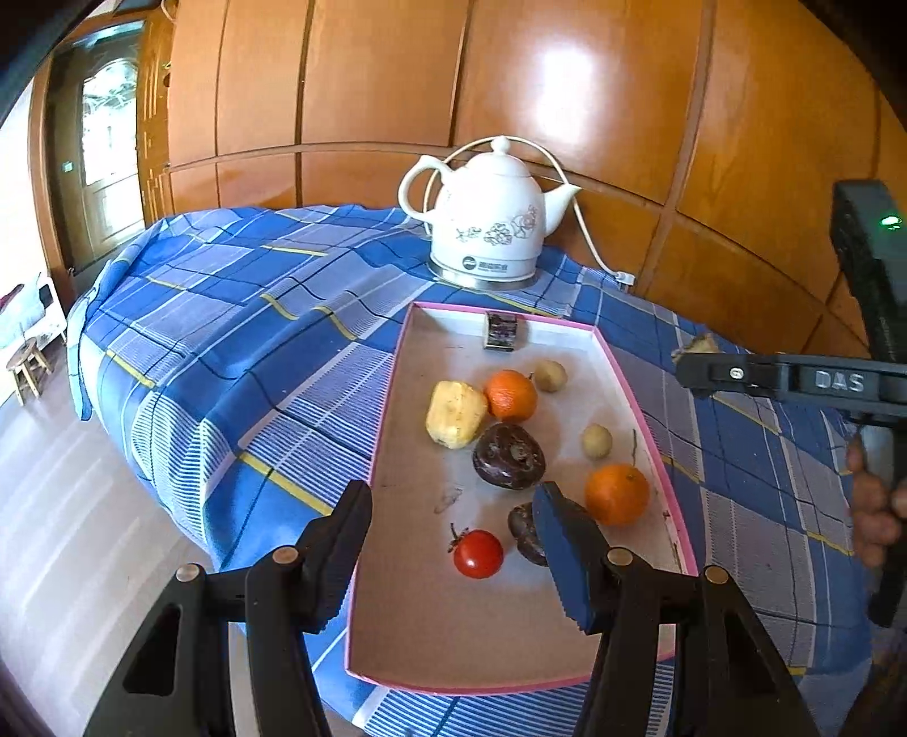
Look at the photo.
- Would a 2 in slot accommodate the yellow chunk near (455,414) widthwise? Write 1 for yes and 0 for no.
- 1
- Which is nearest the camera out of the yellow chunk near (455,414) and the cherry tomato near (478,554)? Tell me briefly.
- The cherry tomato, it seems.
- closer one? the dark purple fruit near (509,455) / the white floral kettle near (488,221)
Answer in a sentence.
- The dark purple fruit is nearer.
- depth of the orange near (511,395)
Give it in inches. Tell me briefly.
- Around 9.2 in.
